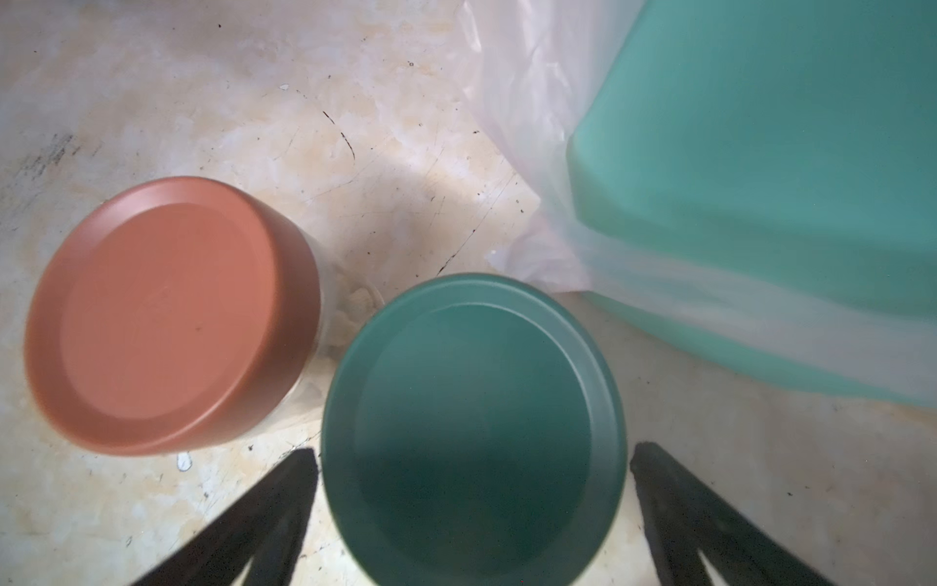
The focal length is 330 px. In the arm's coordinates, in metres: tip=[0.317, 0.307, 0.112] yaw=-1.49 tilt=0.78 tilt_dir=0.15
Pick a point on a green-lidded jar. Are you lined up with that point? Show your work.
Green-lidded jar: at (472, 421)
Spot straight below the gripper: (473, 475)
Gap right in the image ≈ 0.000 m
Gap up in the image ≈ 0.014 m
Image right, in the arm's axes = (cos(yaw), sin(yaw)) = (cos(-1.49), sin(-1.49)) = (0.081, -0.997)
Image up, in the arm's axes = (-sin(yaw), cos(yaw)) = (0.997, 0.081)
Move = gap right · image right + gap up · image up = 0.000 · (0.081, -0.997) + 0.014 · (0.997, 0.081) = (0.014, 0.001) m
Goal = tip + move = (0.317, 0.307) + (0.014, 0.001) = (0.331, 0.308) m
Distance to move = √(0.014² + 0.001²) = 0.014 m
Lined up (within 0.02 m)? 0.014 < 0.02, so yes
